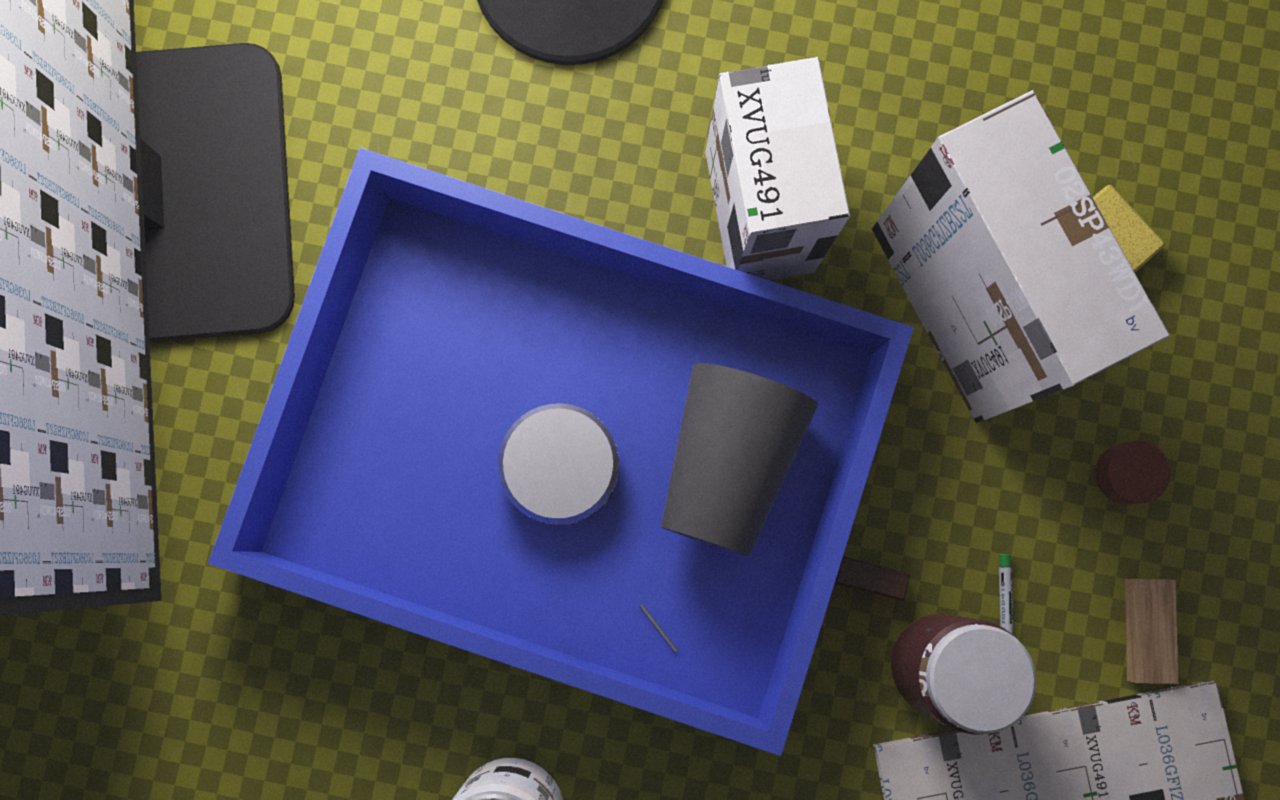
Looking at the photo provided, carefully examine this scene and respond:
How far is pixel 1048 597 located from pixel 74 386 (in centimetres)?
66.7

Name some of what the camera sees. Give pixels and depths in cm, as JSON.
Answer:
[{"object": "jar", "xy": [964, 673], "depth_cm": 83.7}, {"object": "cup", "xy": [733, 455], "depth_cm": 88.5}]

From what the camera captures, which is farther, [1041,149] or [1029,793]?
[1029,793]

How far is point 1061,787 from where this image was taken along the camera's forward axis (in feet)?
3.068

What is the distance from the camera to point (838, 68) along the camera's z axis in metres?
1.008

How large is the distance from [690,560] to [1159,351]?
37.9 cm

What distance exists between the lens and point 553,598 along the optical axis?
957 millimetres

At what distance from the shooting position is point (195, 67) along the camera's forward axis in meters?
0.995

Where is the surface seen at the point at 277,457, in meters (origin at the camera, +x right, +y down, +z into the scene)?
(-0.251, 0.040, 0.922)

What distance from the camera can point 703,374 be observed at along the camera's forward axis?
0.905 meters

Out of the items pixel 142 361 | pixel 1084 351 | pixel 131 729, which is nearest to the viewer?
pixel 1084 351

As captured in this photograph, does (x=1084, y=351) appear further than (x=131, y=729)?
No

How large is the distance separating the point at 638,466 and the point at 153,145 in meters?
0.431

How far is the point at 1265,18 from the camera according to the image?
1.014 metres

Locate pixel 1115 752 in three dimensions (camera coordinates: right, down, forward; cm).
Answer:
(33.4, 24.8, 93.8)

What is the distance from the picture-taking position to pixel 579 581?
0.959 m

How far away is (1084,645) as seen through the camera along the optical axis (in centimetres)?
95.8

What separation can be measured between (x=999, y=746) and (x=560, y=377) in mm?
407
